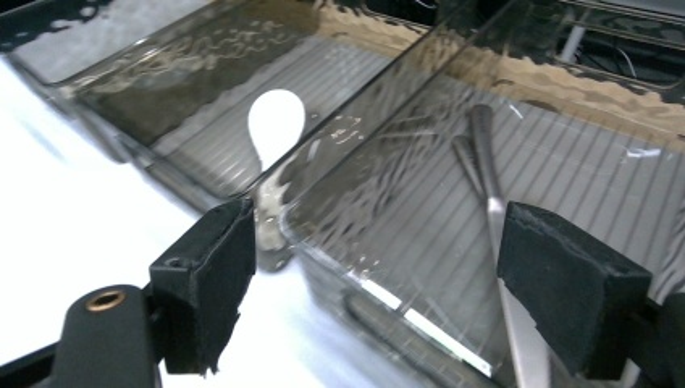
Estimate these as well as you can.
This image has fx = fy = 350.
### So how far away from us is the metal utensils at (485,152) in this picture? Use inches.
10.0 inches

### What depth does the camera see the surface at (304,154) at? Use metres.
0.176 metres

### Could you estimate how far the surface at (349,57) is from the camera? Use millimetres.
353 millimetres

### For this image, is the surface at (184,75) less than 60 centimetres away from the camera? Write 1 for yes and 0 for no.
1

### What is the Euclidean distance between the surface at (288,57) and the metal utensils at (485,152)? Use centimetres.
21.8 centimetres

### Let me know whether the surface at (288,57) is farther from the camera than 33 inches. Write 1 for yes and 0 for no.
0

